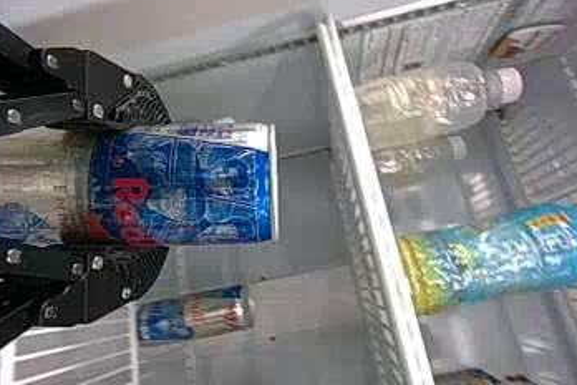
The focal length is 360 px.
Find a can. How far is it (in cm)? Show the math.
Location: (209, 314)
Endpoints: (138, 328), (252, 305)
Apparent span = √((252 − 138)² + (328 − 305)²) = 116 px
Real span ≈ 13.5 cm
Distance from the camera = focal length × real span ÷ apparent span = 360 × 13.5 ÷ 116 = 41.9 cm
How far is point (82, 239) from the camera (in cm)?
14.6
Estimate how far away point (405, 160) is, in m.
0.424
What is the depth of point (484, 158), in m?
0.587
